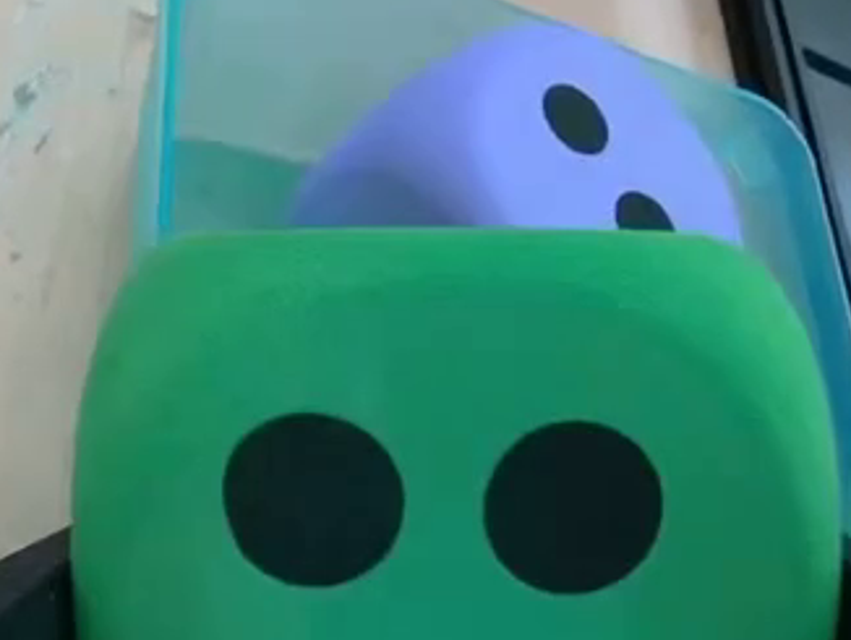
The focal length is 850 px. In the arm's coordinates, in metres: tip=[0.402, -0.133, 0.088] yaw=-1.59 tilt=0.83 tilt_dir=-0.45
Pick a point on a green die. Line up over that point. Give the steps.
Green die: pixel (460, 497)
Where the gripper would land: (432, 553)
Offset right in the picture ≈ -0.014 m (measured in the arm's xy plane; from this camera angle, the point appears right of the landing spot)
Offset up in the picture ≈ -0.002 m
Picture right, in the arm's axes = (cos(yaw), sin(yaw)) = (cos(-1.59), sin(-1.59)) = (-0.019, -1.000)
Picture up, in the arm's axes = (-sin(yaw), cos(yaw)) = (1.000, -0.019)
Move = offset right × picture right + offset up × picture up = -0.014 × (-0.019, -1.000) + (-0.002) × (1.000, -0.019) = (-0.002, 0.014) m
New position = tip + move = (0.402, -0.133) + (-0.002, 0.014) = (0.400, -0.119) m
Length of the move = √((-0.002)² + 0.014²) = 0.014 m
Lined up before moving (within 0.02 m)? 0.014 < 0.02, so yes
